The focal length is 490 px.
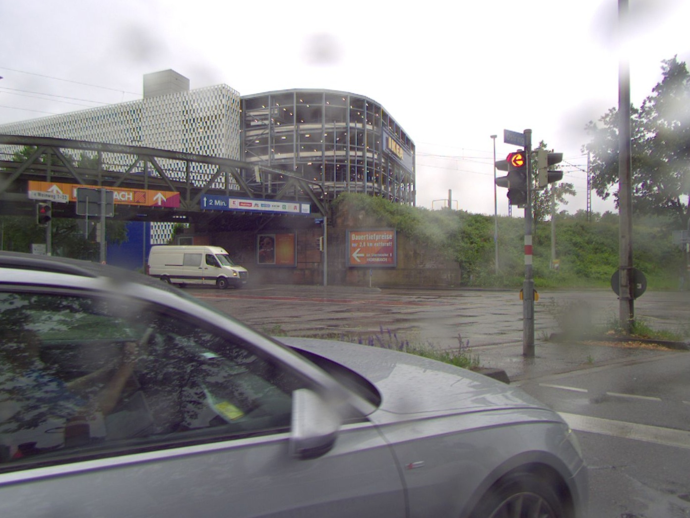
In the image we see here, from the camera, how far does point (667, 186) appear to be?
5227cm

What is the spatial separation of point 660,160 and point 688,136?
9.24 feet

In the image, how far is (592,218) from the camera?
5993cm

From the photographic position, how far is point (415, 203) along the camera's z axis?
44294 millimetres

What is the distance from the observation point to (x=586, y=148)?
56586mm

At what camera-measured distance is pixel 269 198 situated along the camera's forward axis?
36.3 metres

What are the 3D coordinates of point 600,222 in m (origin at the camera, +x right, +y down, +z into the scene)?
(29.41, -4.13, 59.92)

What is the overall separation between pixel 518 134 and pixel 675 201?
5485cm

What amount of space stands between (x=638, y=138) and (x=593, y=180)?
756 cm

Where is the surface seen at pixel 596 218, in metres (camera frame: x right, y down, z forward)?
(29.21, -4.60, 60.54)

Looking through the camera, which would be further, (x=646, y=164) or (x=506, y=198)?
(x=646, y=164)

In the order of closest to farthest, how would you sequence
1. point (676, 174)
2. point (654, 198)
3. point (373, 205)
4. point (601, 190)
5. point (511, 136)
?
1. point (511, 136)
2. point (373, 205)
3. point (676, 174)
4. point (601, 190)
5. point (654, 198)

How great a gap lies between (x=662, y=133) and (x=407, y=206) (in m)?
28.2

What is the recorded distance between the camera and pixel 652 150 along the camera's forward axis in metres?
50.3

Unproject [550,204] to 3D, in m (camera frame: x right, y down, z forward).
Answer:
(15.47, -3.96, 38.83)

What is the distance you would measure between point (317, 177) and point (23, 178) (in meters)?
53.4

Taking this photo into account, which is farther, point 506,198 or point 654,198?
point 654,198

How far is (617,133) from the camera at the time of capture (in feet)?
32.6

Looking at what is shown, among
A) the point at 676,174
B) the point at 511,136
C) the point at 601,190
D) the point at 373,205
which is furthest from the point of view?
the point at 601,190

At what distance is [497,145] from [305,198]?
3070cm

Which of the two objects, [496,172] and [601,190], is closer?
[496,172]

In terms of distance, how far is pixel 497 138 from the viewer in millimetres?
7989

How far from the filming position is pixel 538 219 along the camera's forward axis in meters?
46.0
